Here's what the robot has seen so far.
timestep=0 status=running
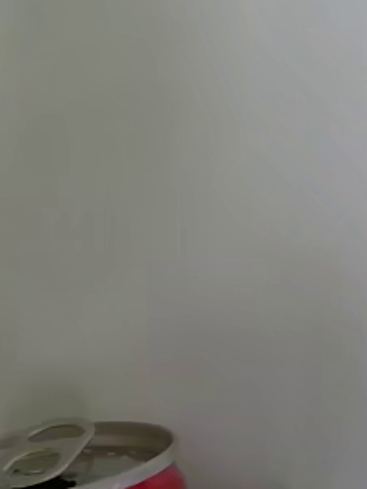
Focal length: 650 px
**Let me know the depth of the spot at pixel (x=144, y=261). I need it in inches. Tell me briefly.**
Along the camera's viewing axis, the spot at pixel (x=144, y=261) is 5.6 inches out.

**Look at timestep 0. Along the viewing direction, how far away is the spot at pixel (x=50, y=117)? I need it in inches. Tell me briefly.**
The estimated depth of the spot at pixel (x=50, y=117) from the camera is 5.6 inches.

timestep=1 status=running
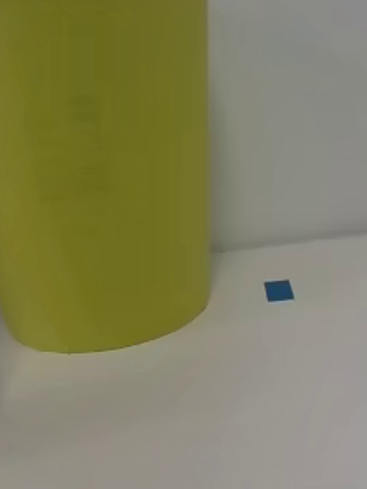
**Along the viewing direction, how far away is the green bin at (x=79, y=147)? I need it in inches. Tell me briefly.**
The green bin at (x=79, y=147) lies at roughly 14.9 inches from the camera.

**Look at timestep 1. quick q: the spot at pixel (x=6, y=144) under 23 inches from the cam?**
Yes.

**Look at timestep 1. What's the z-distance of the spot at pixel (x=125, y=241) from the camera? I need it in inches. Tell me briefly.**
The spot at pixel (x=125, y=241) is at a depth of 16.0 inches.

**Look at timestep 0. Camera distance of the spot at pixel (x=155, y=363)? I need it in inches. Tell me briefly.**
The spot at pixel (x=155, y=363) has a depth from the camera of 5.6 inches.

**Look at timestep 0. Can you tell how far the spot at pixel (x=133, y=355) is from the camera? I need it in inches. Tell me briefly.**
From where the picture was taken, the spot at pixel (x=133, y=355) is about 5.5 inches away.

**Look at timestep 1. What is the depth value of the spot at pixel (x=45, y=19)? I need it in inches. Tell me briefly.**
The spot at pixel (x=45, y=19) is at a depth of 13.6 inches.

